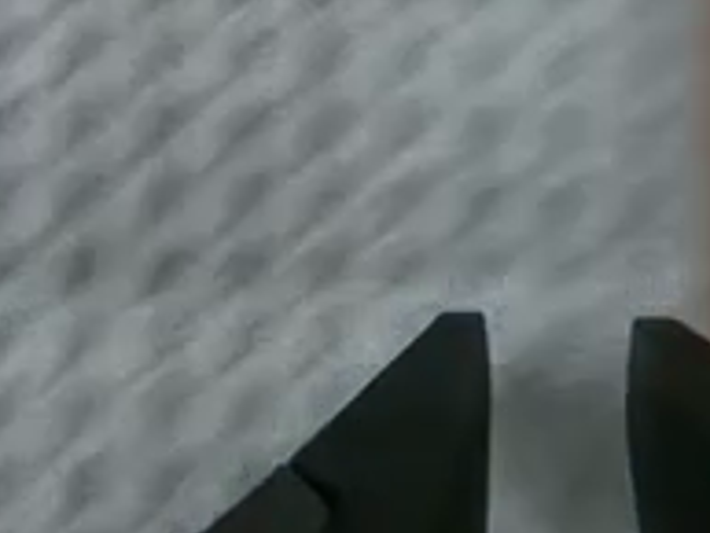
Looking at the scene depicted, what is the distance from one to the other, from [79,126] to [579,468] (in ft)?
0.194

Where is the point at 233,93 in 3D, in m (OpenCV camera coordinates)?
(-0.011, -0.017, 0.114)

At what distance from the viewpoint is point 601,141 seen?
11.9cm

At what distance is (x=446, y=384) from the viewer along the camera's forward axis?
8.9cm

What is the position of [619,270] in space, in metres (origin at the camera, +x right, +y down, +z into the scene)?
(0.027, 0.000, 0.120)

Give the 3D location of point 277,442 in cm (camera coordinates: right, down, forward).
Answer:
(-0.7, 1.7, 11.6)

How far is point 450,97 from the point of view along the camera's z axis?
0.383 ft

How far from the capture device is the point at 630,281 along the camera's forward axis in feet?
0.394

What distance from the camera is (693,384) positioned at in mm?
87

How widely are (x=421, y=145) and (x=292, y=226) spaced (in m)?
0.015

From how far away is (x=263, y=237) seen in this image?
115 millimetres

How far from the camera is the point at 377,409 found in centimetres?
8.4

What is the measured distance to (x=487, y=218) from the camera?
118 mm

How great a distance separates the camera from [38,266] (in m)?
0.113
